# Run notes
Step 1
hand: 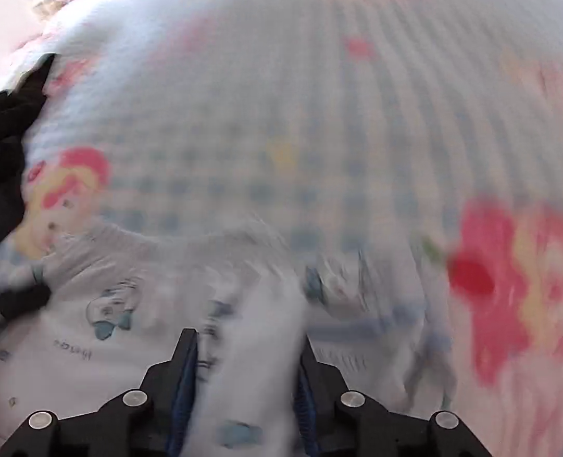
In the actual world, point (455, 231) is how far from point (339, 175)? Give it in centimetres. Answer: 8.4
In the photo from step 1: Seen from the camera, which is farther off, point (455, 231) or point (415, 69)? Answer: point (415, 69)
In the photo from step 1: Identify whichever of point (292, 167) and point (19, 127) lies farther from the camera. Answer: point (19, 127)
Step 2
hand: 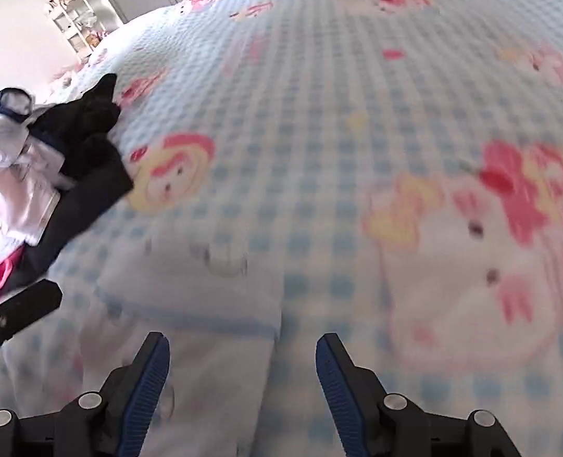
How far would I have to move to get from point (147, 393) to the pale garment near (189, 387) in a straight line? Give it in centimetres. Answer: 9.1
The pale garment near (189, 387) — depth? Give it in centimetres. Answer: 15.8
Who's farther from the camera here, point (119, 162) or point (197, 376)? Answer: point (119, 162)
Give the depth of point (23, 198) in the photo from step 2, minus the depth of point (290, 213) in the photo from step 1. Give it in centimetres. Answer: 9.0
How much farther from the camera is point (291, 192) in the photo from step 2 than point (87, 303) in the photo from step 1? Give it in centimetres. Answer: 7.9
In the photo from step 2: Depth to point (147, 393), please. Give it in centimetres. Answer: 7.8
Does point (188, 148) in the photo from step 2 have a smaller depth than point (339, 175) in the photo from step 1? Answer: No
